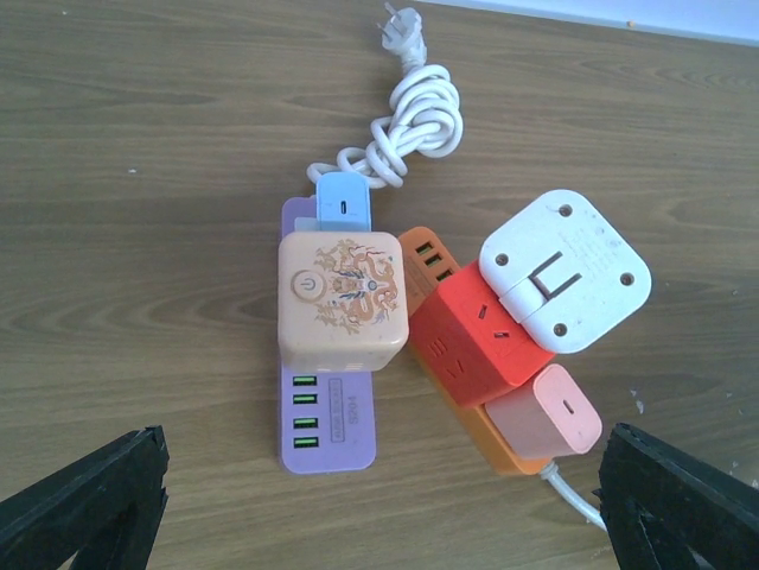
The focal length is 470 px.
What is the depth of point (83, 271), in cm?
26.7
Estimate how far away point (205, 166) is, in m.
0.311
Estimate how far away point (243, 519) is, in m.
0.242
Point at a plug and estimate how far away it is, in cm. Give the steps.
Pixel: (401, 32)
Edges: (382, 40), (422, 34)
Span in the image = √((422 − 382)² + (40 − 34)²) = 40 px
True span ≈ 3.1 cm
Distance = focal length × true span / span in the image = 470 × 3.1 / 40 = 36.4 cm
